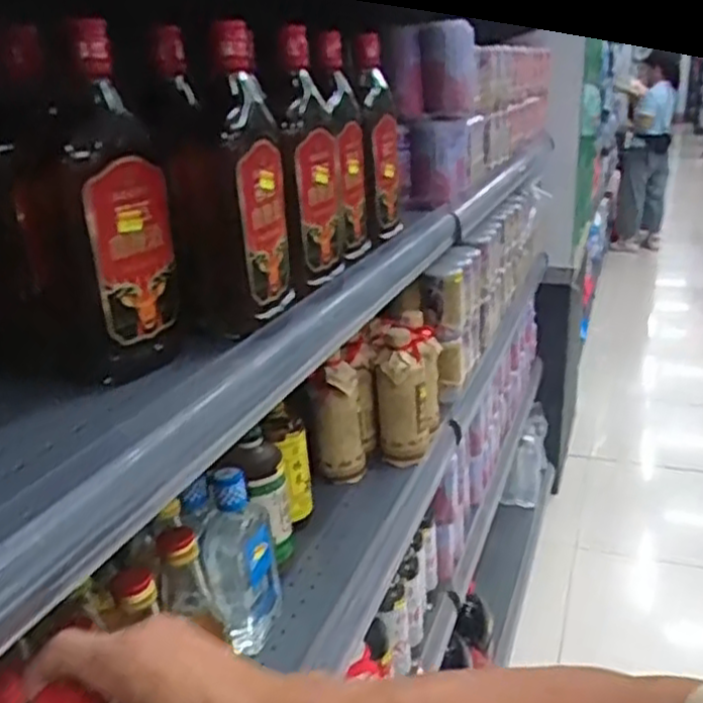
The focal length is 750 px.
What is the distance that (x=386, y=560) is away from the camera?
101.8 cm

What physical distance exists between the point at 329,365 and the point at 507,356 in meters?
0.885

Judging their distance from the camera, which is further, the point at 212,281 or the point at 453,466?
the point at 453,466

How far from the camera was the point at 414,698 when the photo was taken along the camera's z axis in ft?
1.163

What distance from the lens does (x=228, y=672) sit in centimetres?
35.4

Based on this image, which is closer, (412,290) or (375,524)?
(375,524)

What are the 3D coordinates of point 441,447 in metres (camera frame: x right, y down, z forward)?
(0.140, 0.149, 1.162)

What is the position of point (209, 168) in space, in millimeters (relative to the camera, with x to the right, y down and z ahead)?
(-103, -133, 555)

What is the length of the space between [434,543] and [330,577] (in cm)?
41.1

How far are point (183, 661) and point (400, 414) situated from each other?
28.67 inches

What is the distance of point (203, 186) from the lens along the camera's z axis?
562mm

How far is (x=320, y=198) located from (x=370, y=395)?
0.413 metres

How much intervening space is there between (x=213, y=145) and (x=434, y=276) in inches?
27.99

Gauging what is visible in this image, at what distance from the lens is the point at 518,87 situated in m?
1.576

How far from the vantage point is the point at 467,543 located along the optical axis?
146.0cm

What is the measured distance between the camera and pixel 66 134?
0.480 metres

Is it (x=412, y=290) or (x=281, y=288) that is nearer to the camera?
(x=281, y=288)

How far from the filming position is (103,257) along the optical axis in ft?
1.605

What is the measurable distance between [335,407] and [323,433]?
4.0 centimetres

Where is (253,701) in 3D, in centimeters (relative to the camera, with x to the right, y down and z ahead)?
(-4.5, 16.1, 34.3)

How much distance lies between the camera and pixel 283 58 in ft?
2.100

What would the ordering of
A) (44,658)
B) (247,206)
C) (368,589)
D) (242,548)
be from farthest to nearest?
(368,589) → (242,548) → (247,206) → (44,658)

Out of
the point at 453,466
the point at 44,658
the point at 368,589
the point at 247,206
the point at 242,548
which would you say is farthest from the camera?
the point at 453,466
